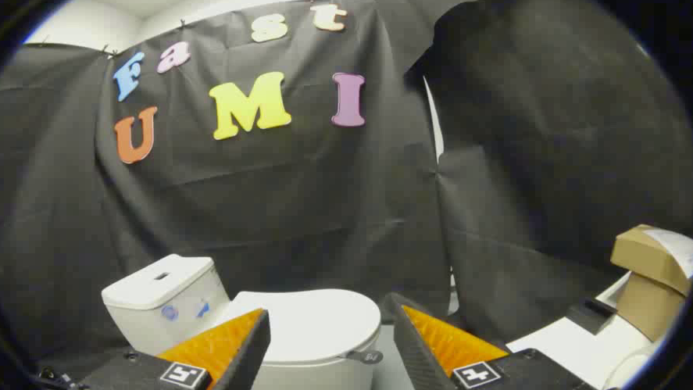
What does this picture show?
A wide-angle view from a gripper facing a white toilet in front of a black backdrop decorated with colorful letters.
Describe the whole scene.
A white toilet stands in front of a black cloth backdrop, with colorful letters spelling "Fast UMI" hung above it. Two gripper fingers with orange inner pads and black-and-white markers reach in from the bottom. Cardboard boxes sit on a white surface at the right.
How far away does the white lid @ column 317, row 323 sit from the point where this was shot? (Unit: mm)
529 millimeters.
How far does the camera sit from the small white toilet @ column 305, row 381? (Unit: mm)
362 millimeters.
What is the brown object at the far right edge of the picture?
A cardboard box
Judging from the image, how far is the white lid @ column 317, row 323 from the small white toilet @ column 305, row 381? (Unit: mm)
183 millimeters.
